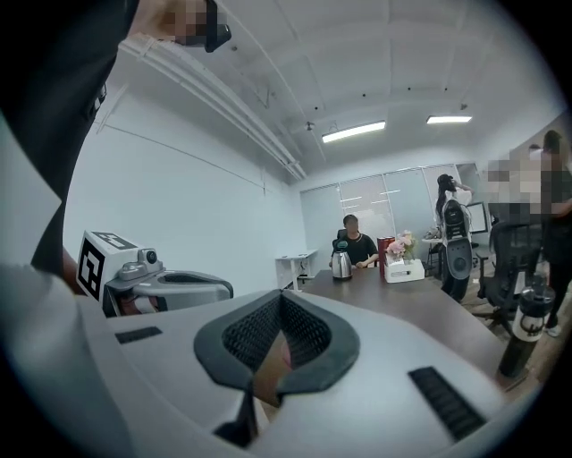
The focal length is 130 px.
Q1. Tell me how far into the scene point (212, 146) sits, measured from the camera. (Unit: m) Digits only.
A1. 1.599

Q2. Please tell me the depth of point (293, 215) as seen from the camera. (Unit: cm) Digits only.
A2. 364.0

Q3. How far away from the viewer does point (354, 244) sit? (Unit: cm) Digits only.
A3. 159.0

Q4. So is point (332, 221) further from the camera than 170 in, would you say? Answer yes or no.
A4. no

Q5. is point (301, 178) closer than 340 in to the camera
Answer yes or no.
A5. yes

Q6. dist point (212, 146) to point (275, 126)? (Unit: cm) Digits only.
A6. 177.9

